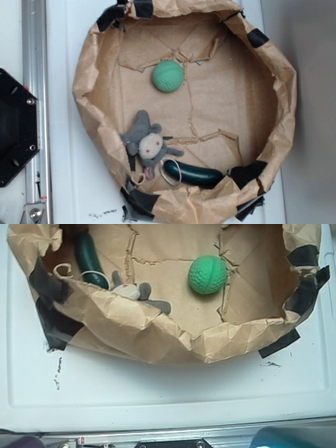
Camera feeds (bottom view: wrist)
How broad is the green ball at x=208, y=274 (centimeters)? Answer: 4.0 centimeters.
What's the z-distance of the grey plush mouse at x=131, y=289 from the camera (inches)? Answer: 10.4 inches.
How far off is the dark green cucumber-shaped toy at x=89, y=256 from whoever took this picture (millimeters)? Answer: 294 millimeters.
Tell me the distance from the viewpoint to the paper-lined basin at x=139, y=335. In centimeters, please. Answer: 18.8 centimeters.
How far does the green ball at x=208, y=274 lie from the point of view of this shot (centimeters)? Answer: 26.5 centimeters.
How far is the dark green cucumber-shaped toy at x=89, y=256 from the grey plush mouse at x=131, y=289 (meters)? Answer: 0.073 meters.
